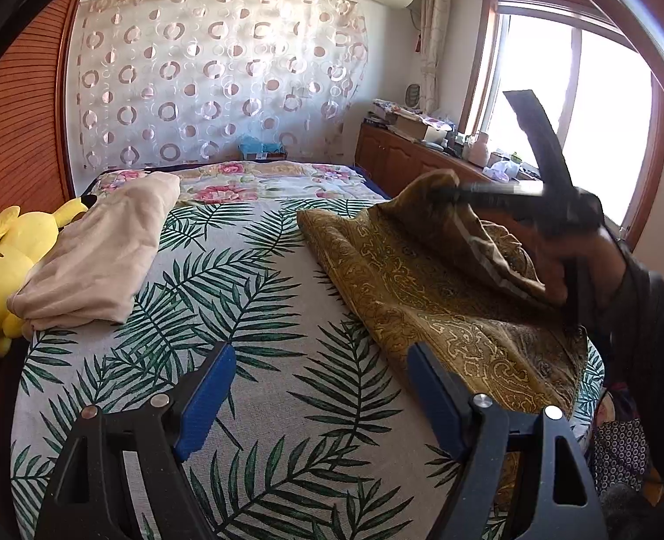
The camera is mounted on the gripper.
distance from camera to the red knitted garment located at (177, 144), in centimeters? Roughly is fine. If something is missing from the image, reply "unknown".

unknown

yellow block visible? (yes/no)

No.

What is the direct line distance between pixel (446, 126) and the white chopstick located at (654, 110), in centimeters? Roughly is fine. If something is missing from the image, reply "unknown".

unknown

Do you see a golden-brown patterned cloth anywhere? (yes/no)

Yes.

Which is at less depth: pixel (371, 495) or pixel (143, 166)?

Pixel (371, 495).

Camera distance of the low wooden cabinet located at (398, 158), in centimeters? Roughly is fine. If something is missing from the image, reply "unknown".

178 cm.

